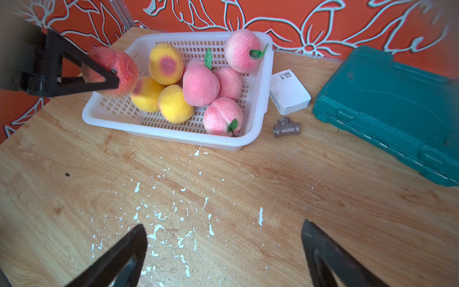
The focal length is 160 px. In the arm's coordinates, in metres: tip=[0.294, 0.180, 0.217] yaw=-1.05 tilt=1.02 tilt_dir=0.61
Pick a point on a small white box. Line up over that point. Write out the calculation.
Small white box: pixel (289, 95)
Spot straight below the gripper: (243, 241)
Error right in the picture: about 0.121 m
Error up in the picture: about 0.267 m
Picture right, in the arm's axes = (cos(yaw), sin(yaw)) = (cos(-1.05), sin(-1.05)) = (0.498, -0.867)
Picture up, in the arm's axes = (-sin(yaw), cos(yaw)) = (0.867, 0.498)
Move = error right * picture right + error up * picture up = 0.121 * (0.498, -0.867) + 0.267 * (0.867, 0.498) = (0.292, 0.028) m
New position = tip + move = (0.294, 0.180) + (0.292, 0.028) = (0.586, 0.208) m
Length of the move = sqrt(0.292^2 + 0.028^2) = 0.293 m
Lined up before the move (within 0.02 m)? 0.293 >= 0.02, so no
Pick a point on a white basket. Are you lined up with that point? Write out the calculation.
White basket: pixel (112, 113)
Spot straight below the gripper: (243, 241)
Error right in the picture: about -0.278 m
Error up in the picture: about 0.230 m
Picture right, in the arm's axes = (cos(yaw), sin(yaw)) = (cos(-1.05), sin(-1.05)) = (0.498, -0.867)
Picture up, in the arm's axes = (-sin(yaw), cos(yaw)) = (0.867, 0.498)
Move = error right * picture right + error up * picture up = -0.278 * (0.498, -0.867) + 0.230 * (0.867, 0.498) = (0.061, 0.356) m
New position = tip + move = (0.294, 0.180) + (0.061, 0.356) = (0.355, 0.536) m
Length of the move = sqrt(0.061^2 + 0.356^2) = 0.361 m
Lined up (within 0.02 m)? 0.361 >= 0.02, so no
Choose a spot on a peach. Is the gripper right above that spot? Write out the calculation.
Peach: pixel (223, 110)
Spot straight below the gripper: (243, 241)
Error right in the picture: about -0.022 m
Error up in the picture: about 0.196 m
Picture right, in the arm's axes = (cos(yaw), sin(yaw)) = (cos(-1.05), sin(-1.05)) = (0.498, -0.867)
Picture up, in the arm's axes = (-sin(yaw), cos(yaw)) = (0.867, 0.498)
Move = error right * picture right + error up * picture up = -0.022 * (0.498, -0.867) + 0.196 * (0.867, 0.498) = (0.159, 0.117) m
New position = tip + move = (0.294, 0.180) + (0.159, 0.117) = (0.453, 0.297) m
Length of the move = sqrt(0.159^2 + 0.117^2) = 0.197 m
Lined up (within 0.02 m)? 0.197 >= 0.02, so no
